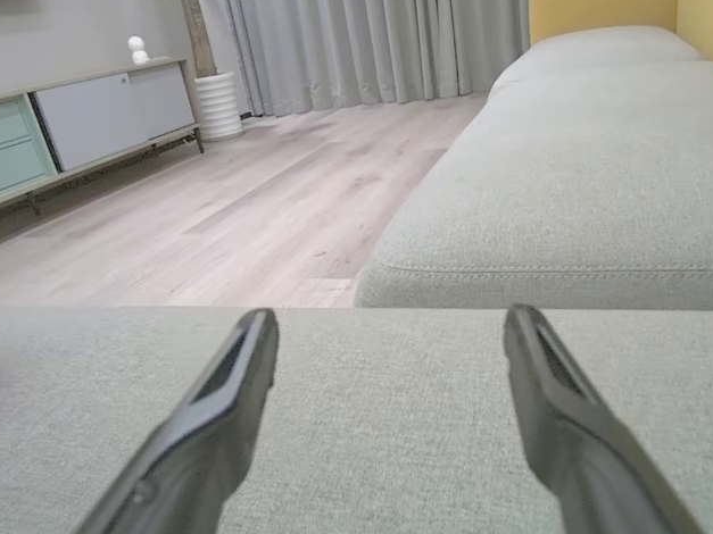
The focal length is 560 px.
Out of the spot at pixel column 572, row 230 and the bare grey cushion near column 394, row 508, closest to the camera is the bare grey cushion near column 394, row 508.
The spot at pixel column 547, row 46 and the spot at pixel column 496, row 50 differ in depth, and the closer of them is the spot at pixel column 547, row 46.
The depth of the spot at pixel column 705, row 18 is 1.633 meters.
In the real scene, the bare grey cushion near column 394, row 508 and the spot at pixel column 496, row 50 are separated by 3.475 meters, point to point.
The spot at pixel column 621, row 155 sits 0.611 meters from the camera.
